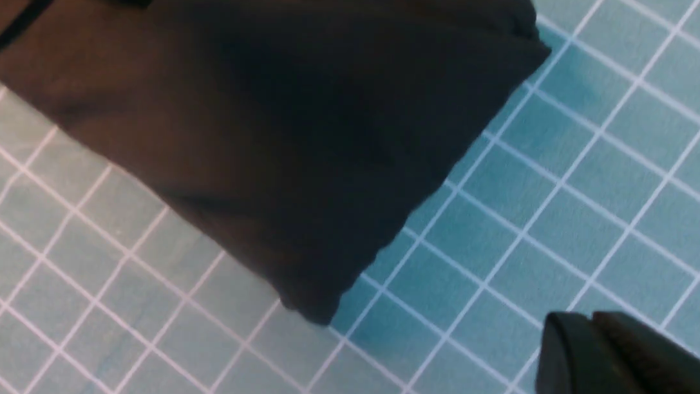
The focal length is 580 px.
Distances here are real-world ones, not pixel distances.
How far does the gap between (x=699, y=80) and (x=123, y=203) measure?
37.2cm

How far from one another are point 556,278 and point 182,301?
0.770 feet

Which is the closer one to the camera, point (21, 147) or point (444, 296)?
point (444, 296)

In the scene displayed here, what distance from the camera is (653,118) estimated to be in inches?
13.55

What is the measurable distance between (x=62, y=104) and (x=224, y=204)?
134mm

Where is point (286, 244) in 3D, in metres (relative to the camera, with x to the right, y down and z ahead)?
(-0.038, 0.029, 0.356)

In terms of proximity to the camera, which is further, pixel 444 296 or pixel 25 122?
pixel 25 122

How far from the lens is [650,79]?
347 millimetres

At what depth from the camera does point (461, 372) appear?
0.347m

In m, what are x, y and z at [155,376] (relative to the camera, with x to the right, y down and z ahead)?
(-0.124, 0.115, 0.381)

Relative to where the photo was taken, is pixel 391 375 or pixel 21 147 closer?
pixel 391 375

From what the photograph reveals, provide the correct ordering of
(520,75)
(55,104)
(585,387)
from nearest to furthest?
(585,387)
(520,75)
(55,104)

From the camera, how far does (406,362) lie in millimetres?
353

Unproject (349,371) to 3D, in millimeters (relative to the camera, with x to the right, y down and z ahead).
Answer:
(0, 107, 358)

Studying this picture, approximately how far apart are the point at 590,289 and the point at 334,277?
152mm

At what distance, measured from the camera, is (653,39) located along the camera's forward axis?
350 mm

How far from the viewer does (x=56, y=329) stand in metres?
0.397

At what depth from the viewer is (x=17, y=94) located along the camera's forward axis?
1.352 feet

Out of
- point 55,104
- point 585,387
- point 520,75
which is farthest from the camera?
point 55,104

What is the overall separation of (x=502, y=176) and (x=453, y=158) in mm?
32

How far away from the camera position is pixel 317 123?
35.1 cm

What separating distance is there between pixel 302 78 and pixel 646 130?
20.8cm

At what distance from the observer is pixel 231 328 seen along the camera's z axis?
0.375 m
